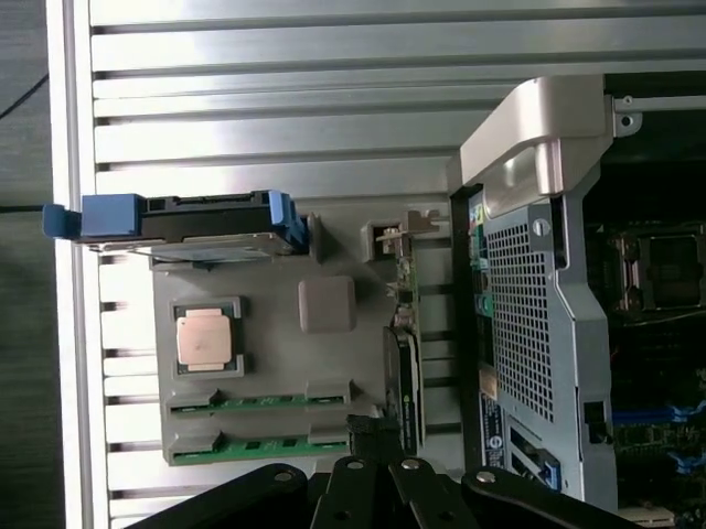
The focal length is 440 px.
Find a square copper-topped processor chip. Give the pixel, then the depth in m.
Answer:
[207,338], 0.346 m

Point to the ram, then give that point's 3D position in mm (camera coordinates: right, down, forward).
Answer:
(259, 443), at (-75, 141, 351)

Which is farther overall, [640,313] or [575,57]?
[575,57]

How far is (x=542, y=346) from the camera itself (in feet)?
0.788

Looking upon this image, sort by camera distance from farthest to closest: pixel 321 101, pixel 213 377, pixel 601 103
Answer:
pixel 321 101, pixel 213 377, pixel 601 103

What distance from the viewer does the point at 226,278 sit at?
1.189ft

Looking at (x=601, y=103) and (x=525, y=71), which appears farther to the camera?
(x=525, y=71)

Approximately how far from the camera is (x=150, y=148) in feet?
1.219

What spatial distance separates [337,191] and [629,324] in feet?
0.876

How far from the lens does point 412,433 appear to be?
291mm

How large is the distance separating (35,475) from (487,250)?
142.2cm

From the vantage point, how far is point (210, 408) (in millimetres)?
338

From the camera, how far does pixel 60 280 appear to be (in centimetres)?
36.8

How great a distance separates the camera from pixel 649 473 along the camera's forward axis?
1.165ft

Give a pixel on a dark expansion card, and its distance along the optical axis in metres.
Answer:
(403, 364), 0.289 metres

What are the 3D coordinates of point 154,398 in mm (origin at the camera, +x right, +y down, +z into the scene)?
(-168, 110, 368)

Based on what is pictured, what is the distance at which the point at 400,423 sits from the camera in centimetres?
29.2

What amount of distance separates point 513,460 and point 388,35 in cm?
37.0

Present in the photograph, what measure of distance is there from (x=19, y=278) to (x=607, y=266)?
143.4 cm

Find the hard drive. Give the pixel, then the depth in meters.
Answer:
[210,225], 0.216 meters

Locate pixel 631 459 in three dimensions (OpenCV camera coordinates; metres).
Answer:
(0.231, 0.157, 0.356)
